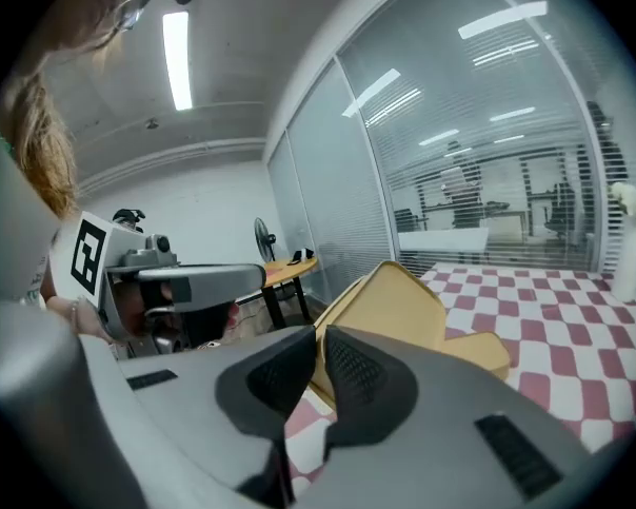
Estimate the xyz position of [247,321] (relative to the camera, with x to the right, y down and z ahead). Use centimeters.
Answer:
(-100.8, 97.2, 210.4)

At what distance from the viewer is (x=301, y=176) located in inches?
66.78

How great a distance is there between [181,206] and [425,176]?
332.3 cm

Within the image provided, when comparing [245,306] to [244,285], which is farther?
[245,306]

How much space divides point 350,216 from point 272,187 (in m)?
2.07

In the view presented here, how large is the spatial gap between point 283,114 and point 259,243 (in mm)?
1950

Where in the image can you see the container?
[403,306]

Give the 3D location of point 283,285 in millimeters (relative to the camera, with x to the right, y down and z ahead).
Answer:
(-706, 631, 3218)

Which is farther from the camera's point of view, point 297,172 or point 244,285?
point 297,172

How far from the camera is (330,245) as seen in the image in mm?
1616

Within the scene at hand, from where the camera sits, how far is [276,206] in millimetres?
2809

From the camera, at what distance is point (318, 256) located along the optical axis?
191.7cm

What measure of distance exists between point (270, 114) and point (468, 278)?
9.787 ft

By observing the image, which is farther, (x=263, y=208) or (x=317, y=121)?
(x=263, y=208)

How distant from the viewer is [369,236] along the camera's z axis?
3.692ft

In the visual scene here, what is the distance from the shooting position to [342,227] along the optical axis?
4.446 feet

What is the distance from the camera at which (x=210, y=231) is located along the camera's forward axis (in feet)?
8.14

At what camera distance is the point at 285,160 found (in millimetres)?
1926
